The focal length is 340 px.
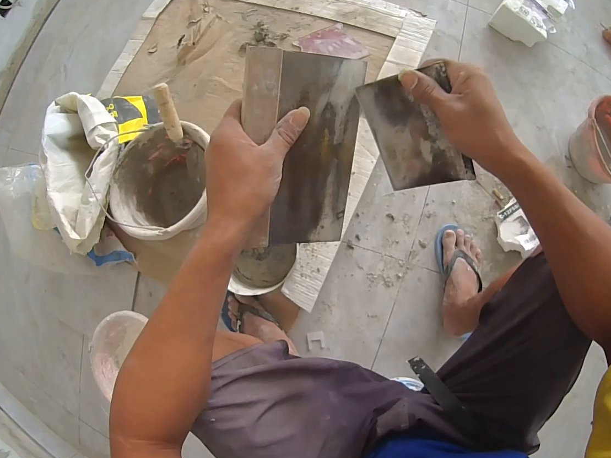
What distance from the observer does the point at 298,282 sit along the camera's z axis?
27.69 inches

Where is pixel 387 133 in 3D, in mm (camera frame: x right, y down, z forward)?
(80, -96, 320)

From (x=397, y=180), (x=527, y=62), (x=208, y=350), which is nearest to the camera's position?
(x=208, y=350)

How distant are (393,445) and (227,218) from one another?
336mm

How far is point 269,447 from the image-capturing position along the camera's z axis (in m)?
0.33

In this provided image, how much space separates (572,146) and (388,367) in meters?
0.75

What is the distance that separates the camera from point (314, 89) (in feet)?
0.98

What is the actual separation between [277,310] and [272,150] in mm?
523

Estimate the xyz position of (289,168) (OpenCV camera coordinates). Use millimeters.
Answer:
(-15, -58, 326)

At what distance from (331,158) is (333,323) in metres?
0.49

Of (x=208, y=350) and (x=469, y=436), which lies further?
(x=469, y=436)

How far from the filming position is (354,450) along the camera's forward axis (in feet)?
1.26

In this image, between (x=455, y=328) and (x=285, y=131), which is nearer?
(x=285, y=131)

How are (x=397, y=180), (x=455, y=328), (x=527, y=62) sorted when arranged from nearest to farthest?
1. (x=397, y=180)
2. (x=455, y=328)
3. (x=527, y=62)

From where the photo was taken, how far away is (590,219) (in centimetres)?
21.6

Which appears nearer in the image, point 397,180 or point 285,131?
point 285,131

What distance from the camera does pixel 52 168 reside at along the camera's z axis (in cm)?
50.0

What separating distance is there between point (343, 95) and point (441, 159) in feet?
0.37

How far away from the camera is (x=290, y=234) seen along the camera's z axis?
0.36 meters

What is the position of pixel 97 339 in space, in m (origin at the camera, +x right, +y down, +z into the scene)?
(-0.475, 0.237, 0.633)

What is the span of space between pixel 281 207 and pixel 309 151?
0.06m

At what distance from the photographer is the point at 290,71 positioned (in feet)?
0.94

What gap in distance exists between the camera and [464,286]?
0.64m
